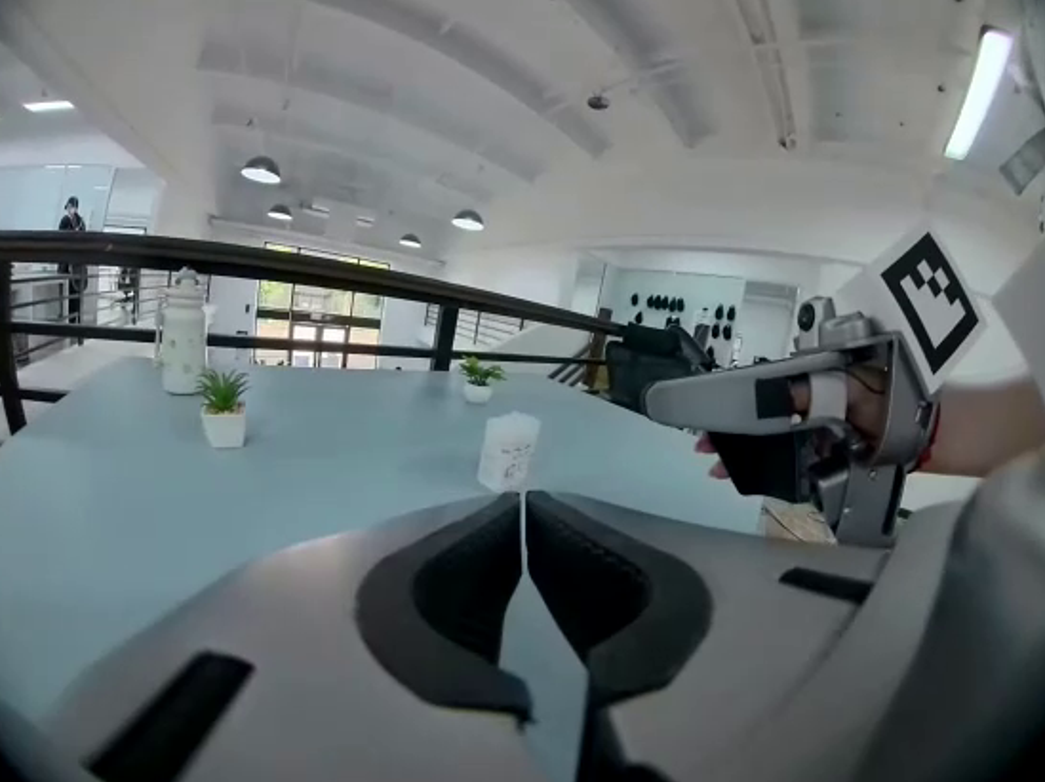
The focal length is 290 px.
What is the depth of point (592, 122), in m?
3.04
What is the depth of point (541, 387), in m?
0.88
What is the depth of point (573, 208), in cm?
408.8
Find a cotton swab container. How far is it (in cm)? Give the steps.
Location: (509, 453)
Opposite edges: (482, 446), (529, 457)
Span in the image = √((529 - 482)² + (457 - 446)²) = 48 px
Physical span ≈ 5.6 cm
Distance = focal length · physical span / span in the image = 290 · 5.6 / 48 = 33.8 cm
